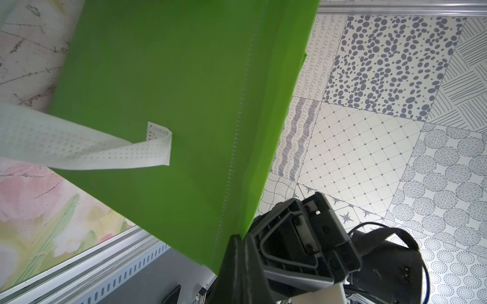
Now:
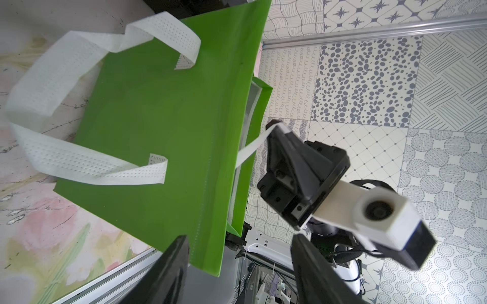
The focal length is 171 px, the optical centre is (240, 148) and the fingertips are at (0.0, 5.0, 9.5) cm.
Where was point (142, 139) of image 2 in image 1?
[138, 100]
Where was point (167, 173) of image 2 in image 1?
[172, 152]
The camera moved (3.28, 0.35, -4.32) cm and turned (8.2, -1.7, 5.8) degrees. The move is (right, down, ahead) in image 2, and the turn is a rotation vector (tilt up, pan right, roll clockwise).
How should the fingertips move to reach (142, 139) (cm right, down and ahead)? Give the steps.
Same point in image 1: (138, 100)
Lens distortion: small
Without the rotation = (138, 100) rotated by (-8.2, 1.7, -5.8) degrees = (144, 136)
Disparity in y = 136 - 139 = -3 px, too small to triangulate
Depth ~ 19.2 cm
Right of the camera ~ -11.0 cm
Down from the camera ~ -0.8 cm
Offset = (right, down, depth) - fingertips = (-11.0, -0.8, 19.2) - (0.0, 5.0, 9.5) = (-11.0, -5.8, 9.7) cm
Between the fingers? no
